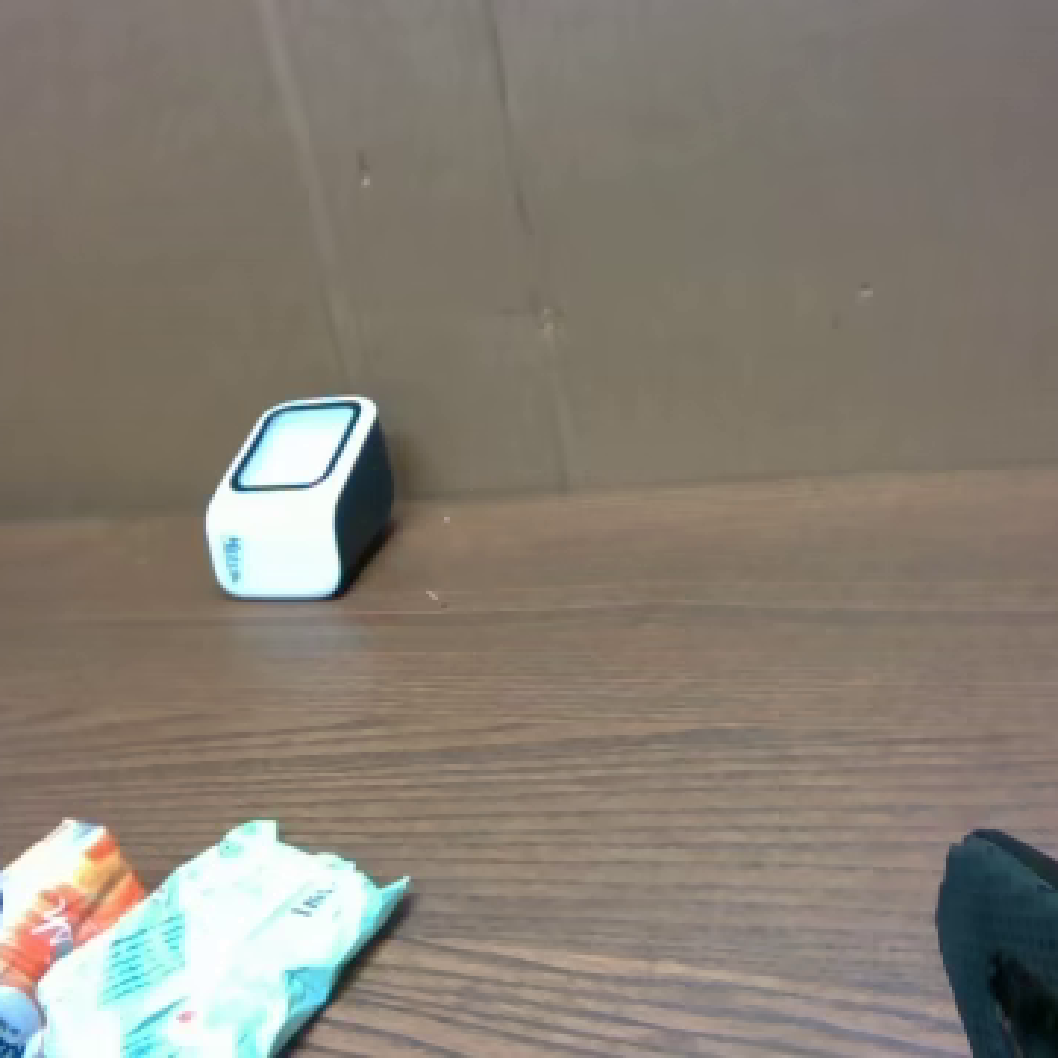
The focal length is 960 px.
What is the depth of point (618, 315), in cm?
60.4
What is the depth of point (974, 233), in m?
0.526
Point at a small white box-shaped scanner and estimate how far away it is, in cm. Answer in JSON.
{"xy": [298, 518], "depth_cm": 56.1}
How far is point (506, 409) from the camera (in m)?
0.656
